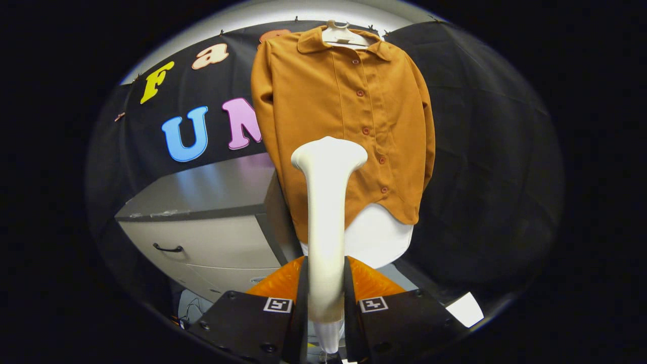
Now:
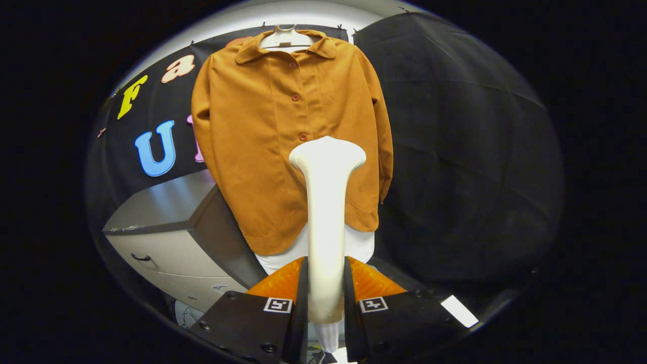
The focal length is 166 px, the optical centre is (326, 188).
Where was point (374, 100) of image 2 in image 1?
[424, 104]
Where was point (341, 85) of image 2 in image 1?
[398, 87]
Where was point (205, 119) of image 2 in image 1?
[268, 102]
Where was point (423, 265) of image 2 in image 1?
[442, 265]
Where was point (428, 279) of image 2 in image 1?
[443, 278]
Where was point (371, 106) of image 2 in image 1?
[421, 109]
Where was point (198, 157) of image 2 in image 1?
[233, 145]
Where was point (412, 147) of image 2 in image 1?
[445, 150]
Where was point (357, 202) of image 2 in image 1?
[406, 196]
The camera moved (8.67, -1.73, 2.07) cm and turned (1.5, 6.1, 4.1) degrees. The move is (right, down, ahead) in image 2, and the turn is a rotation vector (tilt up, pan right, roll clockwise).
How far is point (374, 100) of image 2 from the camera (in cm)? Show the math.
Match in image 1: (424, 104)
Lens distortion: too large to triangulate
Depth by eye ≈ 35.2 cm
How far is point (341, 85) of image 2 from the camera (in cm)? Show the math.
Match in image 1: (398, 87)
Lens distortion: too large to triangulate
Depth by eye ≈ 30.2 cm
